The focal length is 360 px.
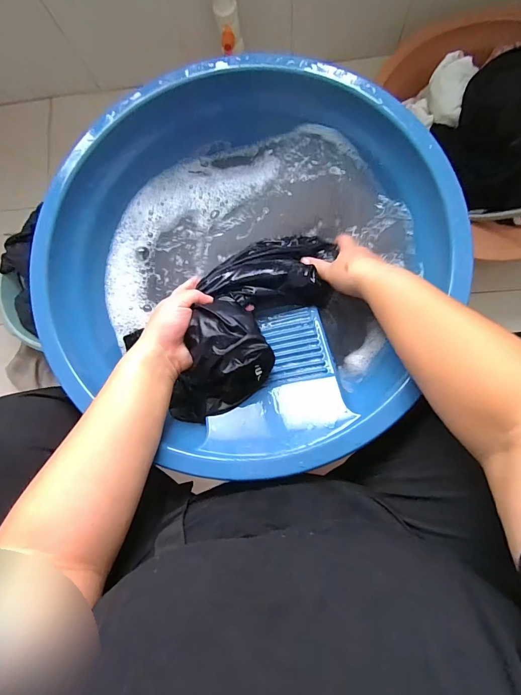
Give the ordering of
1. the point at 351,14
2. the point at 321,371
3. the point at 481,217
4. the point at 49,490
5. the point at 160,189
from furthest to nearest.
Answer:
the point at 351,14 > the point at 481,217 > the point at 160,189 > the point at 321,371 > the point at 49,490

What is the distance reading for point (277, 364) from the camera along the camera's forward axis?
42.0cm

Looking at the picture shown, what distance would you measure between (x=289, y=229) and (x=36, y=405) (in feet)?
1.274

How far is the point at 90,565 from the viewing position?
28.6cm

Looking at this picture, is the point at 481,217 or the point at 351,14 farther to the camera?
the point at 351,14

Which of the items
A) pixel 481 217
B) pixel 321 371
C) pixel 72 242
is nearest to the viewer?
pixel 321 371

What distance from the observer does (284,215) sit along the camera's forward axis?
1.621ft

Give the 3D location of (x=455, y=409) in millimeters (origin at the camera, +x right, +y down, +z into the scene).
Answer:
(153, 49, 281)

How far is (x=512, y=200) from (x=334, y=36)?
564mm

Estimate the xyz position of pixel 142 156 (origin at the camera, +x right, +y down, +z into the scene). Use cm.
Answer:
(-16.2, -26.2, 49.1)

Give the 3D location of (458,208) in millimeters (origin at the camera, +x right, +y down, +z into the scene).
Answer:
(212, -148, 383)

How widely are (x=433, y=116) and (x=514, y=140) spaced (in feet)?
0.478

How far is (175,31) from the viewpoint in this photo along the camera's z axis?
2.690 ft

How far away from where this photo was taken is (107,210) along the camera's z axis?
0.486 metres

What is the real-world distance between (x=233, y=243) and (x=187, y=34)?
0.674 metres

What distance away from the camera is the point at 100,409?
341 millimetres

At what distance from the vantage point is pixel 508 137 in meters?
0.609

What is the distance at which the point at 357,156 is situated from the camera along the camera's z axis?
0.464 m

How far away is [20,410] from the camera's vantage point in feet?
1.333

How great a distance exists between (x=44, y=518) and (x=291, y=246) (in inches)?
15.64

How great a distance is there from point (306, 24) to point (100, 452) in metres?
0.971

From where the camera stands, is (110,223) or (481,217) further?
(481,217)

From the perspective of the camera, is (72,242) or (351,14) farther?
(351,14)
